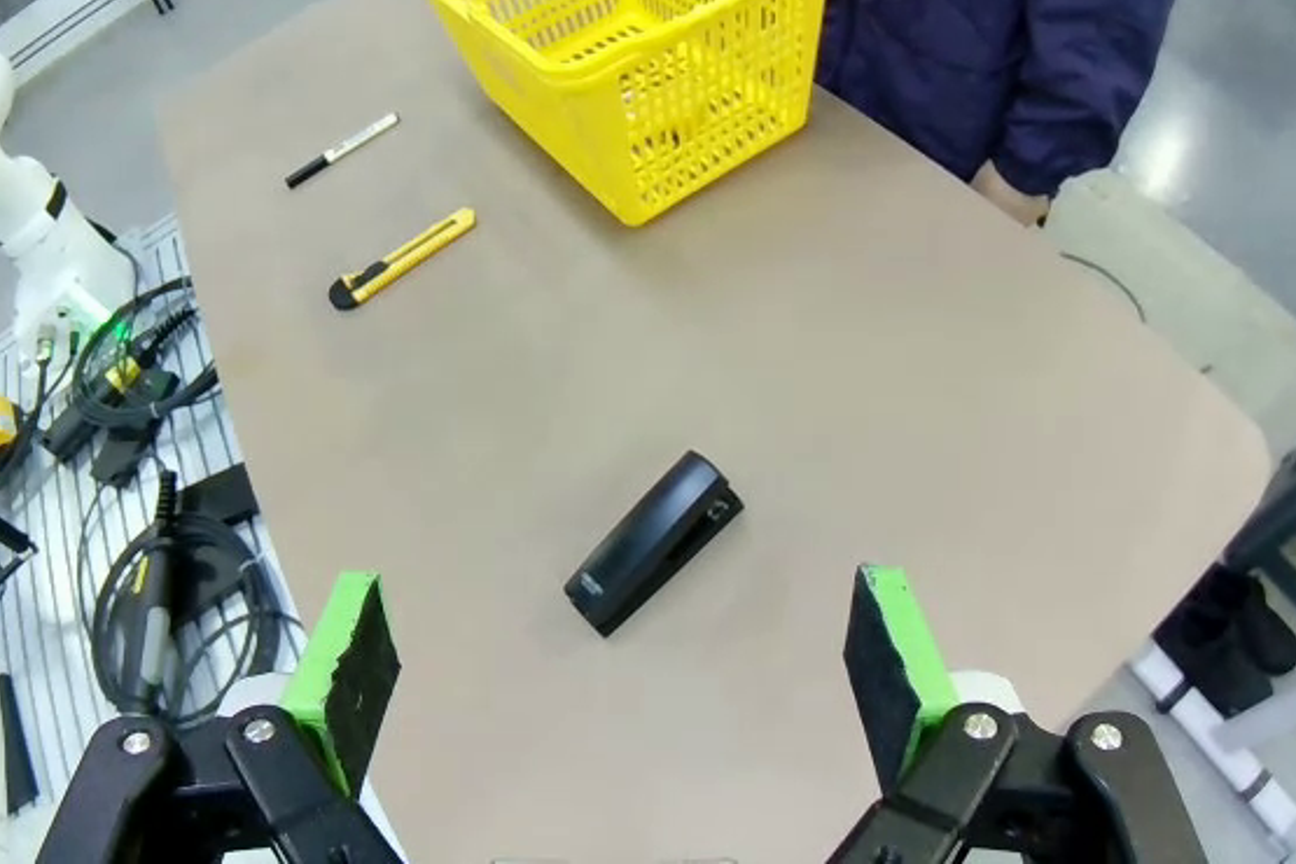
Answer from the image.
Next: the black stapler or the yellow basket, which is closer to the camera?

black stapler

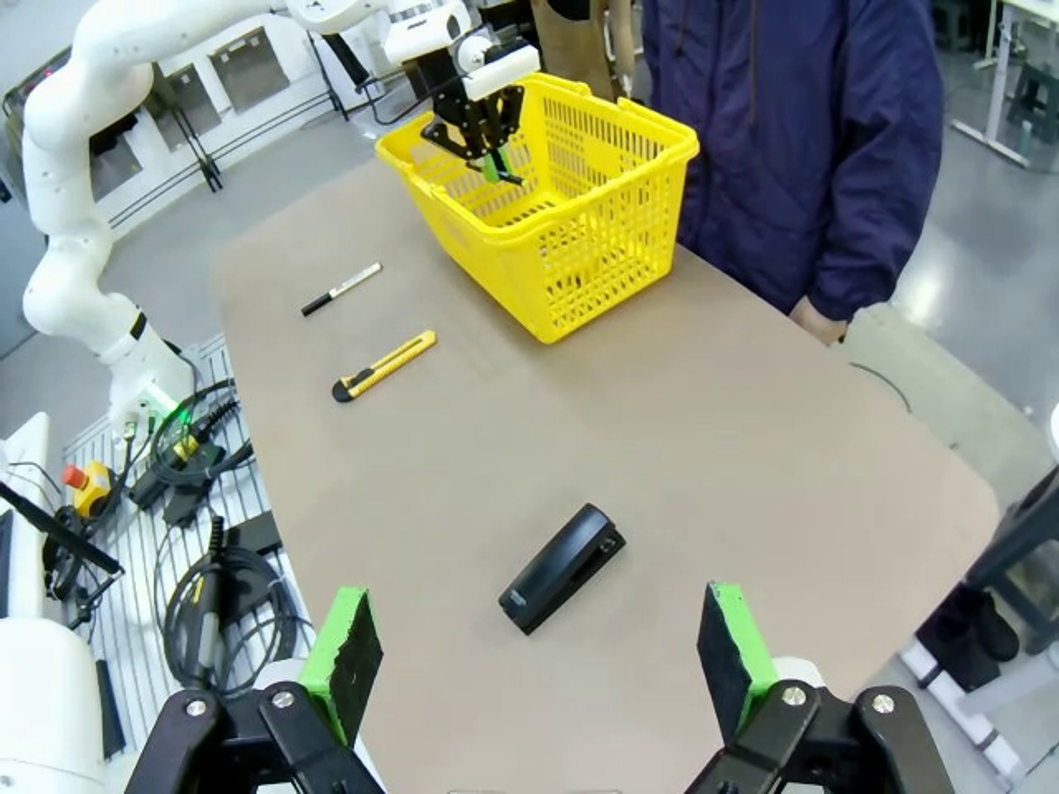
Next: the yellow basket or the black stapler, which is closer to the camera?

black stapler

